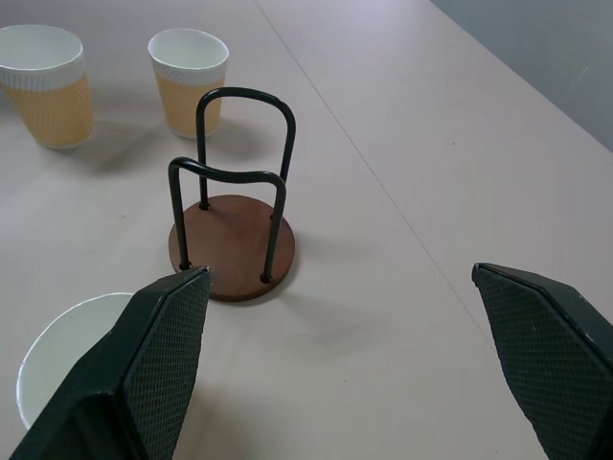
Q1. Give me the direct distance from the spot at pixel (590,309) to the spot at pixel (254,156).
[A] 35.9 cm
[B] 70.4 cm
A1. [A] 35.9 cm

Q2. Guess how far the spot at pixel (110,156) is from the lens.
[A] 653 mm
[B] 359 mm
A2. [B] 359 mm

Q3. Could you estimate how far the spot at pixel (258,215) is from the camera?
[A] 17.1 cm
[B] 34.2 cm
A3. [B] 34.2 cm

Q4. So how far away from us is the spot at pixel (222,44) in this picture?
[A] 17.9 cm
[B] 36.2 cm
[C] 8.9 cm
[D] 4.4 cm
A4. [B] 36.2 cm

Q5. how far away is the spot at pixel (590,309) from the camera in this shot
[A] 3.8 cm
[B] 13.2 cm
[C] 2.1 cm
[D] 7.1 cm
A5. [D] 7.1 cm

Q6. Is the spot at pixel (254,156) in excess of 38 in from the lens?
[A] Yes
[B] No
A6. [B] No

